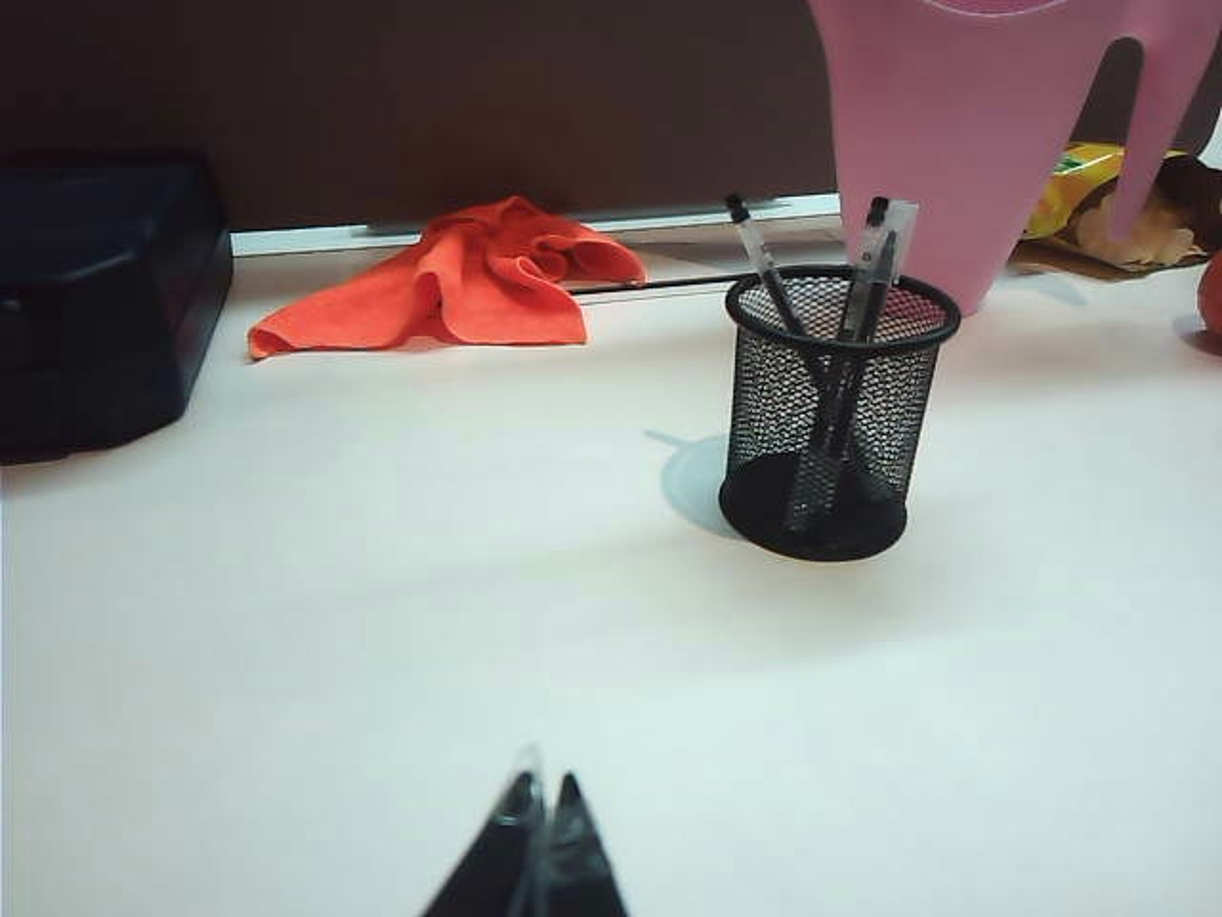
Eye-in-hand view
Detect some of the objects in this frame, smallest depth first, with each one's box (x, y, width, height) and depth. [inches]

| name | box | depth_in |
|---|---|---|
| black mesh pen holder | [720, 266, 240, 296] | 13.1 |
| black pen | [785, 197, 133, 334] | 13.3 |
| black pen | [726, 193, 78, 141] | 13.9 |
| black box | [0, 159, 233, 303] | 15.9 |
| pink plastic pitcher | [808, 0, 414, 313] | 19.4 |
| red cloth | [248, 197, 395, 162] | 23.9 |
| yellow snack bag | [1022, 143, 200, 128] | 26.6 |

